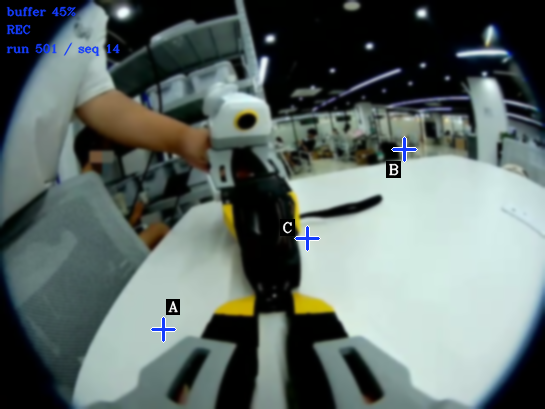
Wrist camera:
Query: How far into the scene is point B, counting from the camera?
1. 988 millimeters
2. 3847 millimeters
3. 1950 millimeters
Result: 2
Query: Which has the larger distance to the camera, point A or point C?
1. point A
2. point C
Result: 2
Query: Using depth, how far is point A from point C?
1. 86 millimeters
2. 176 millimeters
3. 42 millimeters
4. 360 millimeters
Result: 2
